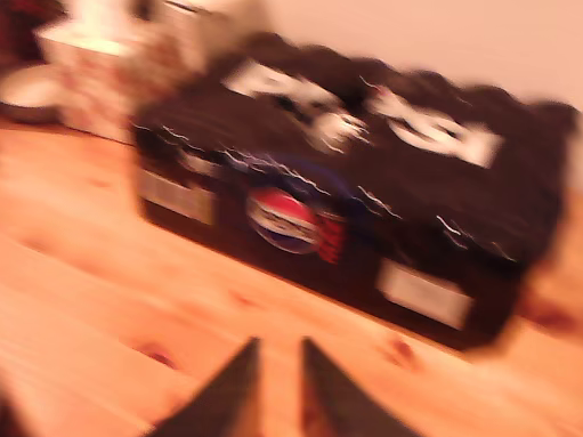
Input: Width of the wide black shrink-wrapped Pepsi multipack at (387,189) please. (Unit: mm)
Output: Approximately 361mm
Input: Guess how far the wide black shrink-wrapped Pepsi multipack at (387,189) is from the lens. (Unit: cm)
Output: Approximately 40.7cm
